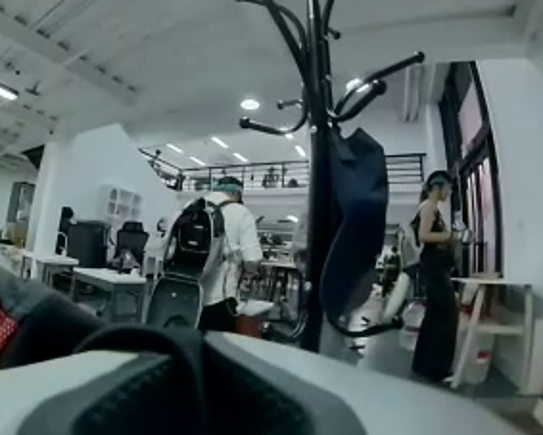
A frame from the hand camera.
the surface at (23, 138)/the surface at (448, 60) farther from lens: the surface at (23, 138)
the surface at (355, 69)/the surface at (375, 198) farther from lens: the surface at (355, 69)
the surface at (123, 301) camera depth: 2.61 m
